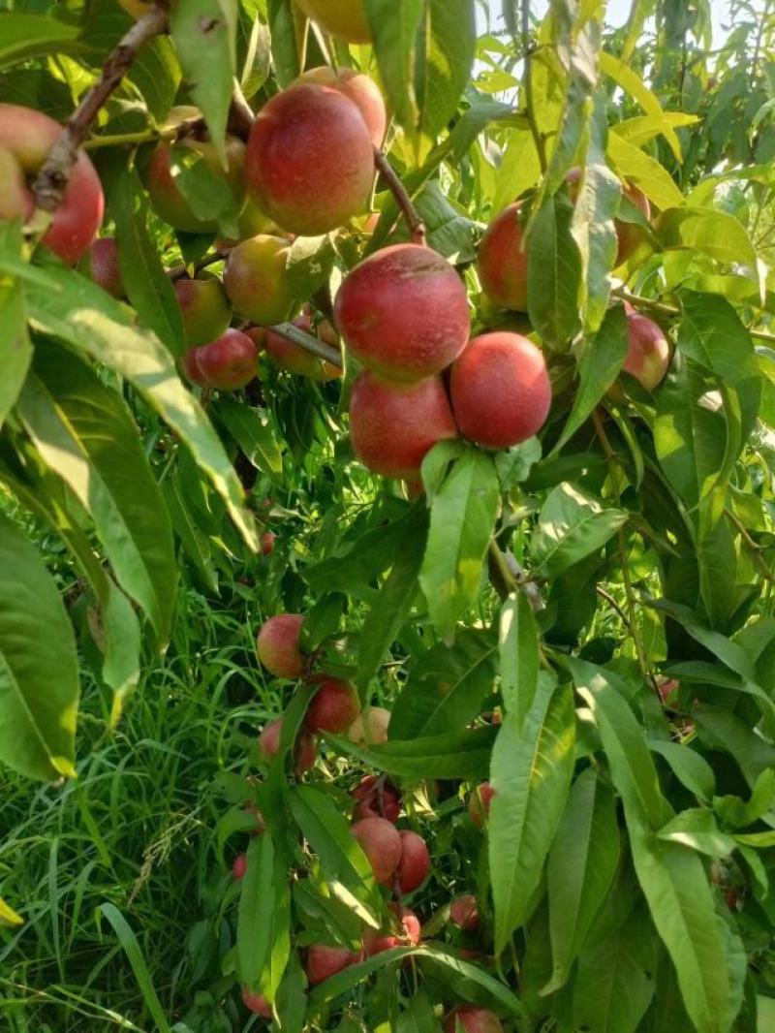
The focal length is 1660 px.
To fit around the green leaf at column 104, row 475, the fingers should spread 3 centimeters.
